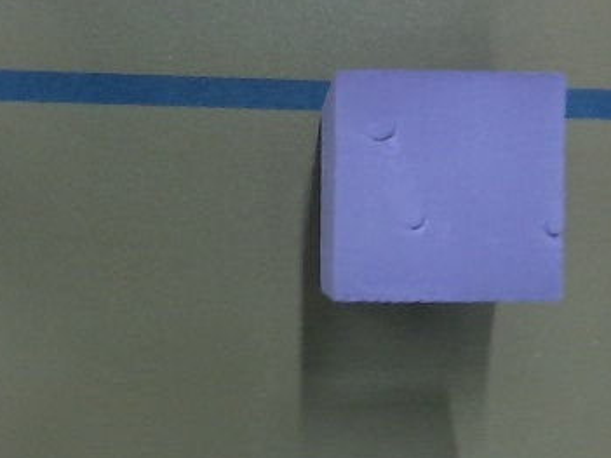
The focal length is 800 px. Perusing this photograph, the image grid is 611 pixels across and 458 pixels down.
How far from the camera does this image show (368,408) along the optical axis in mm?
269

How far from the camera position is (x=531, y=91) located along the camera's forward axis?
21.3cm

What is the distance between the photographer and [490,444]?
0.270 metres

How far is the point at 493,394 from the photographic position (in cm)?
27.1

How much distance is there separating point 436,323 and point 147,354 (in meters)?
0.098

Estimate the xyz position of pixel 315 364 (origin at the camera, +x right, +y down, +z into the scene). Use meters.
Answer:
(0.003, 0.046, 0.268)

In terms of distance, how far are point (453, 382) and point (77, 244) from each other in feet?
0.440

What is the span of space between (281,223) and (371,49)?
66 millimetres

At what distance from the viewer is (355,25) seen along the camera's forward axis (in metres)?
0.272

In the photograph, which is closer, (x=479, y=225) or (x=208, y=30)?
(x=479, y=225)

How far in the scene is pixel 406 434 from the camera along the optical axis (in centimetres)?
26.9

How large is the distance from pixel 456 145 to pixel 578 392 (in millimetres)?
112

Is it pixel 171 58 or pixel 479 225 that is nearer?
pixel 479 225

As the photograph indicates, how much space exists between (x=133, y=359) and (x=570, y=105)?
170mm

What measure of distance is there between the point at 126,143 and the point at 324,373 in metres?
0.101

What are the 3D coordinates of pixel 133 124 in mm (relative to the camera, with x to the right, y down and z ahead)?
(-57, -34, 268)

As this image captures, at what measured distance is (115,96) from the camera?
26.7 centimetres

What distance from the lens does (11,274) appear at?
0.264m

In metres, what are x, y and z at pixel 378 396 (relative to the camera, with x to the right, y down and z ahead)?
(0.025, 0.057, 0.269)

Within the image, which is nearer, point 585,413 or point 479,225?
point 479,225

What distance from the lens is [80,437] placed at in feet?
0.864
